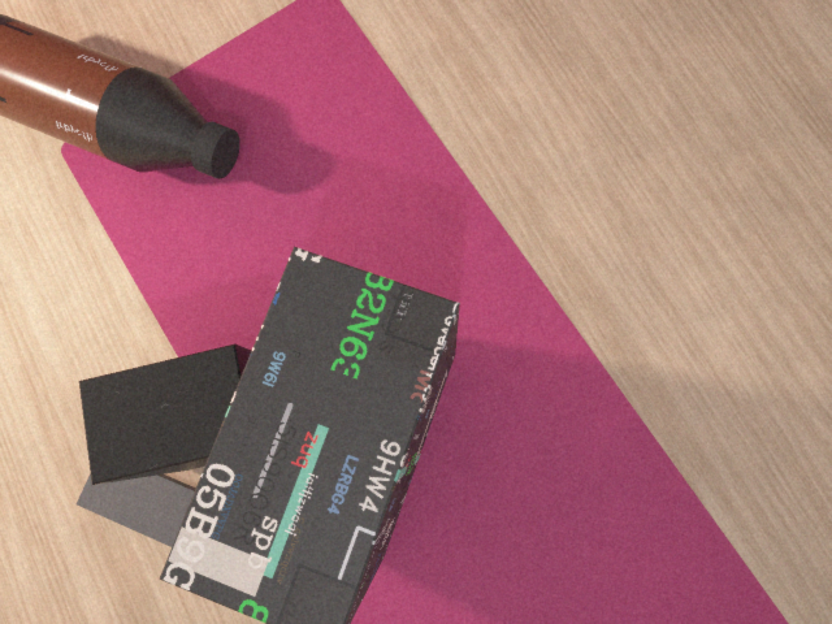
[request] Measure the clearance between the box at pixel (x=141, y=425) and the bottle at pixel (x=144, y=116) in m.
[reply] 0.114
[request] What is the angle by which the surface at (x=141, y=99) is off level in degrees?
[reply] 27
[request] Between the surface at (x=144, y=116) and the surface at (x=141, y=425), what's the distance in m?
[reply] 0.179
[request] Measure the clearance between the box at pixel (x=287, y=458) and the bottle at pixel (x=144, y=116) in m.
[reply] 0.113
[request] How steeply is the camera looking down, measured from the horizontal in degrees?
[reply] 79
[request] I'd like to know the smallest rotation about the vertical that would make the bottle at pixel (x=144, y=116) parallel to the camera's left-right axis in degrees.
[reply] 23
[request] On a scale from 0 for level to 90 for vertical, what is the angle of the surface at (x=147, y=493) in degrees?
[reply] 0
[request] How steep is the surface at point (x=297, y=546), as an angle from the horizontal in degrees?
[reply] 0
